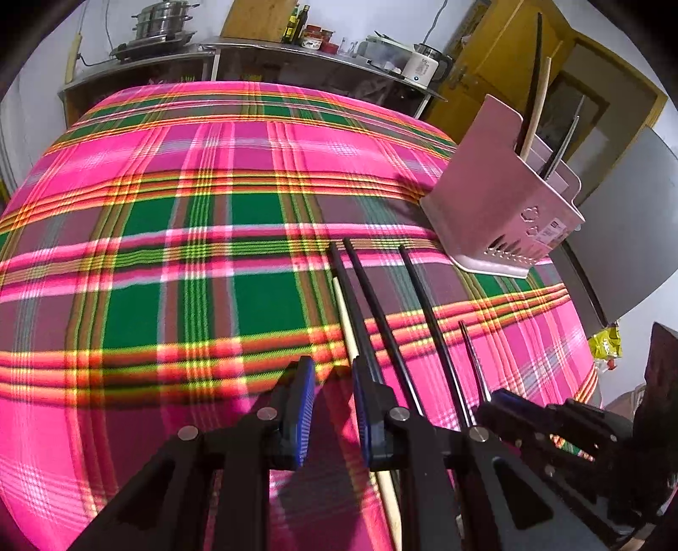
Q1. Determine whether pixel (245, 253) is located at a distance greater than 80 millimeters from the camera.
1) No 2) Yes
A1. 2)

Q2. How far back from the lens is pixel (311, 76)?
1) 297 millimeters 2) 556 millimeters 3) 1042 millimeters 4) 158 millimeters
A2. 3)

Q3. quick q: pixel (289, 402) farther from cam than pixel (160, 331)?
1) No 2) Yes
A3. 1)

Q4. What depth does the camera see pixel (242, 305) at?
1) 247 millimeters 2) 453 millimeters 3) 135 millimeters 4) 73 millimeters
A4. 3)

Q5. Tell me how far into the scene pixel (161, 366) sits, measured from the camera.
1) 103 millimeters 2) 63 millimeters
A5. 1)

